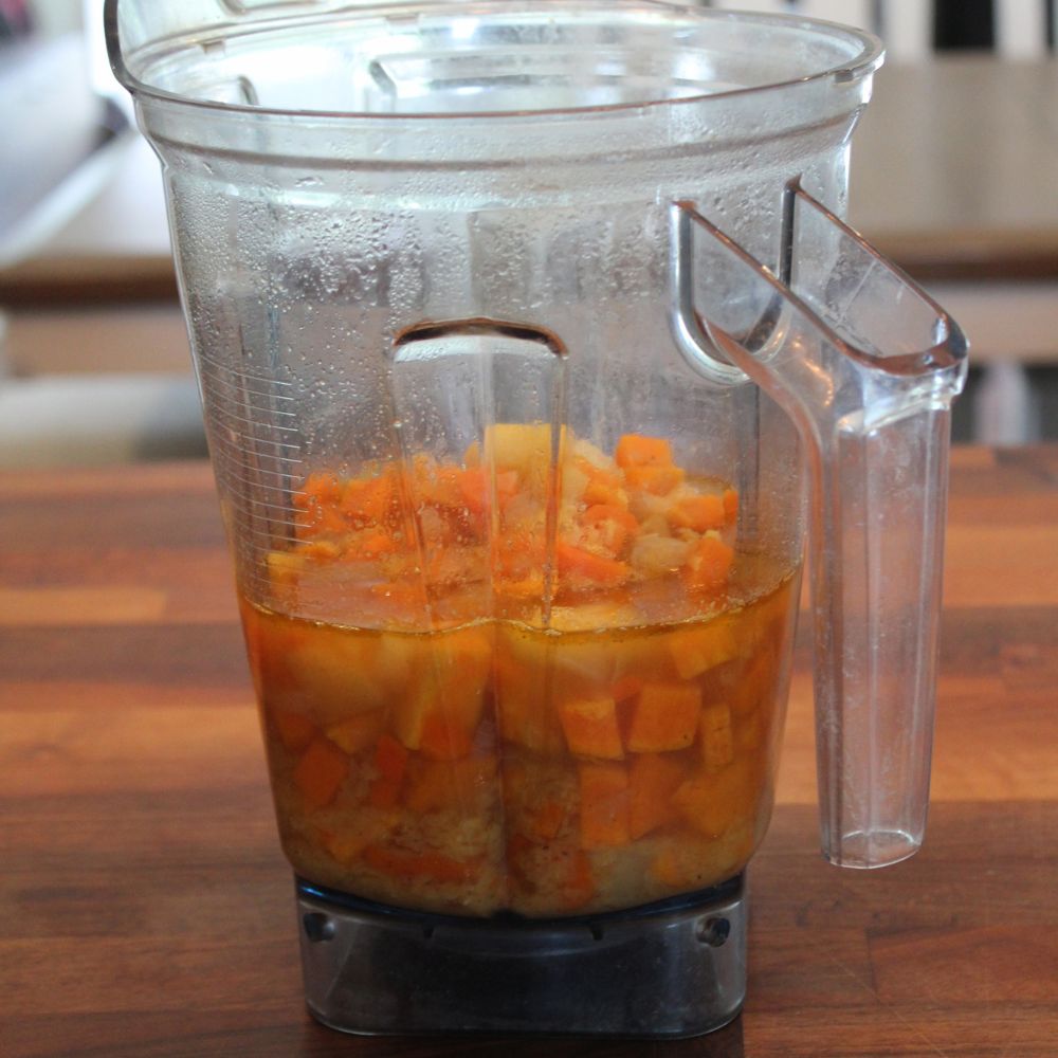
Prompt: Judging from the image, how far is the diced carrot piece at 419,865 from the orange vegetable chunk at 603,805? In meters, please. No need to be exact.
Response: 0.05

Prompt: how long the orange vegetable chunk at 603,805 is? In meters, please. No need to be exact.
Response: 0.02

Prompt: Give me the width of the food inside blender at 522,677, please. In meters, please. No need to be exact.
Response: 0.13

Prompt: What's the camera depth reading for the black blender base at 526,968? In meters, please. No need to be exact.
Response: 0.57

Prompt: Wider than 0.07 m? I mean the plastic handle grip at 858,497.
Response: no

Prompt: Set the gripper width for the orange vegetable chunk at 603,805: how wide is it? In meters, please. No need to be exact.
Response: 0.01

